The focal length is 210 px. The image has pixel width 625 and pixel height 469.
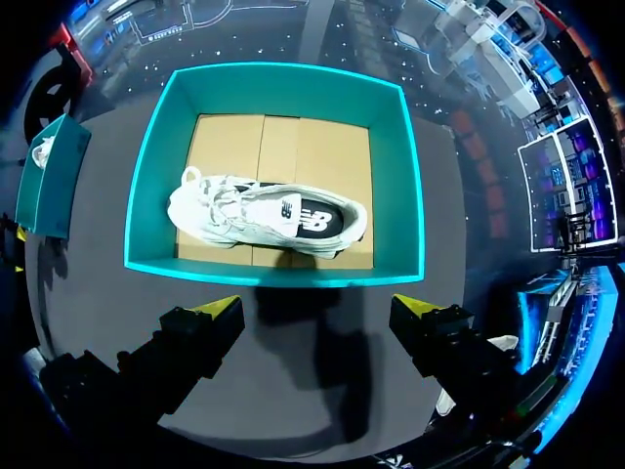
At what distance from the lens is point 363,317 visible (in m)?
0.35

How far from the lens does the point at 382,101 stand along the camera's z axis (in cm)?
29.9

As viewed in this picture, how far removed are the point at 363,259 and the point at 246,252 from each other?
200mm

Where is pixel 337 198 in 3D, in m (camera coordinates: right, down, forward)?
(0.025, -0.034, 0.259)

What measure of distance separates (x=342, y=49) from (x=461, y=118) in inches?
16.80

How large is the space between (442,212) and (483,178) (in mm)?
252

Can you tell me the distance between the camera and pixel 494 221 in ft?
1.51

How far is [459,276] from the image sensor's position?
0.40m

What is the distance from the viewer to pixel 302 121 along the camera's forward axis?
366 mm

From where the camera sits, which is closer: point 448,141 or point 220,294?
point 220,294

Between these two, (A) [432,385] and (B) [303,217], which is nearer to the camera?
(B) [303,217]

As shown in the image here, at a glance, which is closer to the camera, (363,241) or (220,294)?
(220,294)

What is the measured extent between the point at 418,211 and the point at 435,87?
55.3 cm

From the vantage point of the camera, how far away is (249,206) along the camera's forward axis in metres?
0.24

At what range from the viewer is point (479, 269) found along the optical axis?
0.43m

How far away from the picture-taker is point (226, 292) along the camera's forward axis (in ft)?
1.03

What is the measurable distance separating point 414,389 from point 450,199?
18.87 inches

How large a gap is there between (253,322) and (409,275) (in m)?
0.26

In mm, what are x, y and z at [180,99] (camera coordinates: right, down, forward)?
(-227, -209, 239)

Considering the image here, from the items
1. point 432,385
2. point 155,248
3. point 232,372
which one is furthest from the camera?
point 432,385

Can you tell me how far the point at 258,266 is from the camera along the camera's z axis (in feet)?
1.05

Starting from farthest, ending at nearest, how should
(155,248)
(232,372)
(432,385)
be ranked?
1. (432,385)
2. (232,372)
3. (155,248)

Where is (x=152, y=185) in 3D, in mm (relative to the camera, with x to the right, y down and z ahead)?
(-230, -57, 219)
